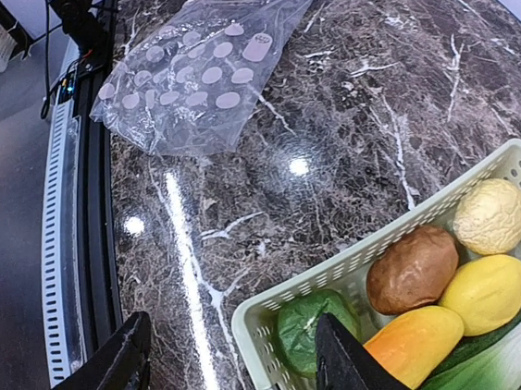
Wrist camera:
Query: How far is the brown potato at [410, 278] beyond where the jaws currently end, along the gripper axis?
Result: 8.9 cm.
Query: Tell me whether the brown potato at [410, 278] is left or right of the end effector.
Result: Right, no doubt.
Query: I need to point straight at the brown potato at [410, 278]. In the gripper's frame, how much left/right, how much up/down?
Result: Move the gripper 13.6 cm right and 7.8 cm down.
